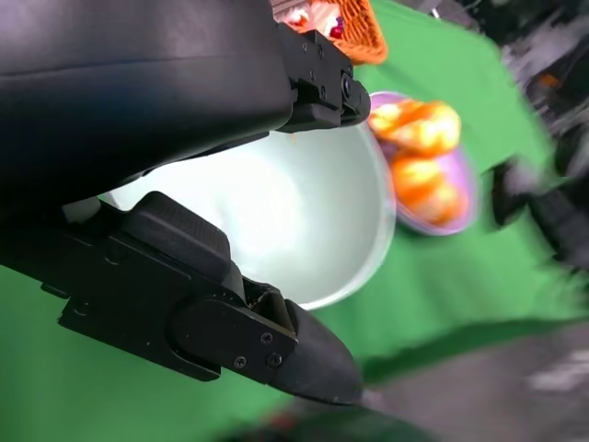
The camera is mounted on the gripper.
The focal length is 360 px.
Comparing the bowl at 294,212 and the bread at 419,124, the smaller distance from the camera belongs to the bowl.
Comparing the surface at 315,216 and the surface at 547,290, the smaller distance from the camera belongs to the surface at 315,216.
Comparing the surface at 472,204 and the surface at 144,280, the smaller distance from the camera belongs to the surface at 144,280.
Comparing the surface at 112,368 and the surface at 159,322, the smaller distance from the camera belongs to the surface at 159,322.
